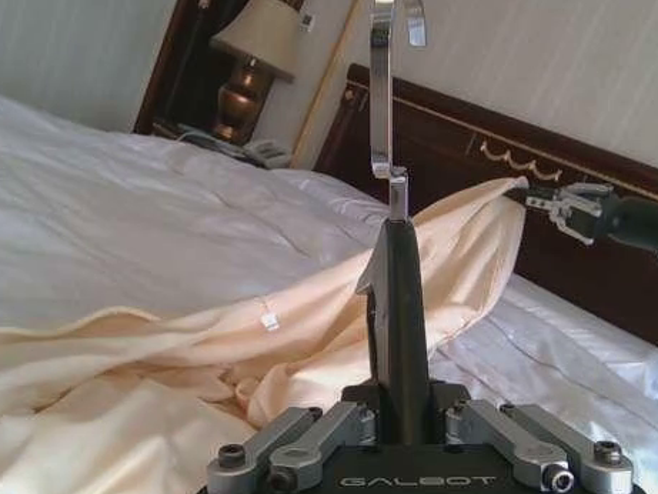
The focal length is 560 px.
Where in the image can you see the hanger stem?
[400,331]

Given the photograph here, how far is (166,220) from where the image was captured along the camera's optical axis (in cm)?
110.1

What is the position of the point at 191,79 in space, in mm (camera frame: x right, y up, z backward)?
(-922, 1135, -3926)

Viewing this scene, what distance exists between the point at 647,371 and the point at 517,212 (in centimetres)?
107.8

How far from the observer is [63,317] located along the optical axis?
62.0 cm

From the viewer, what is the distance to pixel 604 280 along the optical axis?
72.45 inches

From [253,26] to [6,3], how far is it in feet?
4.982

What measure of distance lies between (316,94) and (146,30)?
61.63 inches

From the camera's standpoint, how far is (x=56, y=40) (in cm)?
347.0

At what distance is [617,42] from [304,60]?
1554 millimetres

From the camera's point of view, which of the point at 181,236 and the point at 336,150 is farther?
the point at 336,150

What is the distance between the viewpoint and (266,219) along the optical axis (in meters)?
1.410

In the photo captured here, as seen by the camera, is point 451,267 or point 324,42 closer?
point 451,267

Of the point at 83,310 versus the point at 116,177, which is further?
the point at 116,177

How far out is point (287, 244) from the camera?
1305 millimetres

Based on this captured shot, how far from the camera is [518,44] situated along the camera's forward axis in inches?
86.52

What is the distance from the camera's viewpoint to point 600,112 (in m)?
1.963

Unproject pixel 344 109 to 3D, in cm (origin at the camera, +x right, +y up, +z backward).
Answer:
(7.8, 64.2, -265.4)
